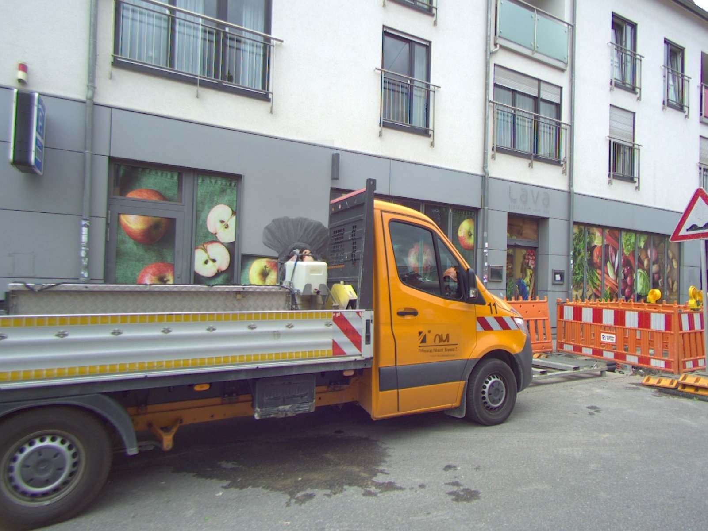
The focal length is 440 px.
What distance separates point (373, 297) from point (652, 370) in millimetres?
7394

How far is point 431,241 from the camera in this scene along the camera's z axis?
14.4ft

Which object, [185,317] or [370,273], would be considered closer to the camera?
[185,317]

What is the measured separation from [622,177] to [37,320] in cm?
1555

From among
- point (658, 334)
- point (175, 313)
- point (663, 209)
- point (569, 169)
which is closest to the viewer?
point (175, 313)

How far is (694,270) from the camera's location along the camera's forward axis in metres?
15.5

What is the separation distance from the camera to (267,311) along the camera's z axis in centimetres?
337

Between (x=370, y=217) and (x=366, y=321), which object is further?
(x=370, y=217)

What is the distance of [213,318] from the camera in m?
3.17

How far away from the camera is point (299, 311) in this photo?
351 cm

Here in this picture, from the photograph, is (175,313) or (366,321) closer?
(175,313)

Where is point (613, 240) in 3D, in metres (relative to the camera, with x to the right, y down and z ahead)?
(8.13, -0.75, 13.60)

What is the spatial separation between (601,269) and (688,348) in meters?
7.08

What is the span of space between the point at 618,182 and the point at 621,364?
7441 mm

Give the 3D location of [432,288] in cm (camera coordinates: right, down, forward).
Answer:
(76, 21, 419)

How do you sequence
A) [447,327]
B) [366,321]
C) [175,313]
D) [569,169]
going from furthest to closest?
[569,169] → [447,327] → [366,321] → [175,313]

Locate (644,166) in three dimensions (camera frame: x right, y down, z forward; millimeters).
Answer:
(9602, -3139, 14309)

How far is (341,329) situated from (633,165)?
14164 millimetres

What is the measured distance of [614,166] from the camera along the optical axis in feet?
46.6

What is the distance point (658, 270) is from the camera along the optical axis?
14.8 m

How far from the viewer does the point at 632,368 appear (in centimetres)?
873

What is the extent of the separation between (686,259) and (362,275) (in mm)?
16218

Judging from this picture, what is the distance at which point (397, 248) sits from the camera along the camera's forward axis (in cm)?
395
